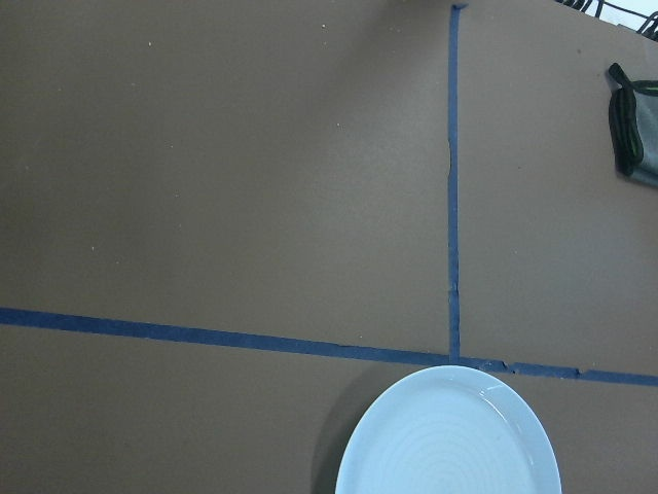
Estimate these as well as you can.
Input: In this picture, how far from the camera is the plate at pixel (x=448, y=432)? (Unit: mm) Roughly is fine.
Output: 365
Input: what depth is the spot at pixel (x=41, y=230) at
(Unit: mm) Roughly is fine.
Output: 306
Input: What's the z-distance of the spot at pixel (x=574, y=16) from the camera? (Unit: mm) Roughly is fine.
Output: 540
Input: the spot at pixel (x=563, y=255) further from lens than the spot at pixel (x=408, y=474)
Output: yes
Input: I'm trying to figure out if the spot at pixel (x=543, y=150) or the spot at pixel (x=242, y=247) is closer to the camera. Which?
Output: spot at pixel (x=242, y=247)
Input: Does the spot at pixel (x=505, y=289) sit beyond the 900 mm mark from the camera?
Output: no
